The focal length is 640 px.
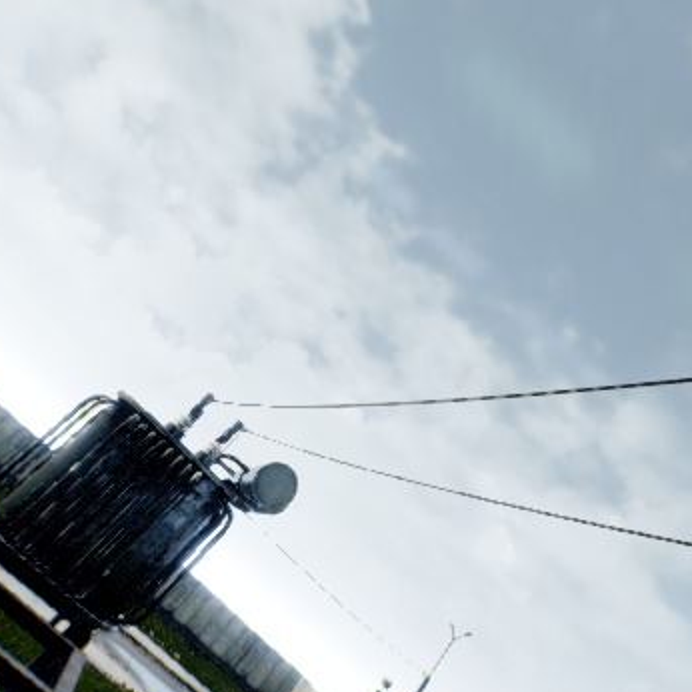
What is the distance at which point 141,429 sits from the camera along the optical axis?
11.0 metres

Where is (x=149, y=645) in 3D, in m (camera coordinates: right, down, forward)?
(-10.54, 16.48, 36.96)

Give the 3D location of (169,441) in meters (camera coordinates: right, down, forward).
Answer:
(-2.99, 1.66, 11.59)

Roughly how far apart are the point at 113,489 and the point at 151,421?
1.30 m

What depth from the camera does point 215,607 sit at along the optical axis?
49687 millimetres

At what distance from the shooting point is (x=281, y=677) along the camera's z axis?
49.8 m

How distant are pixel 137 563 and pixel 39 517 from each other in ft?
5.51

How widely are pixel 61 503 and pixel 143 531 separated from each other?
128 cm

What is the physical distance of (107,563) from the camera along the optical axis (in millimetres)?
10961

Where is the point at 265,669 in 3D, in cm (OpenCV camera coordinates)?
(-577, 2441, 4966)

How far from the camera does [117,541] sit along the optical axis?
416 inches

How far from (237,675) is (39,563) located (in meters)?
44.2

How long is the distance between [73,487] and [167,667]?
2982cm

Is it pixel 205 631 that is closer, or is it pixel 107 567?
pixel 107 567

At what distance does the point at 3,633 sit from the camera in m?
20.8

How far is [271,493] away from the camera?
1159cm

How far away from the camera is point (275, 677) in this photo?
163ft

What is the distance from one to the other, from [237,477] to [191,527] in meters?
2.77

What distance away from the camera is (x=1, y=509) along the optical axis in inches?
432

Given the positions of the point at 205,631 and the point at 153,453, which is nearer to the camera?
the point at 153,453
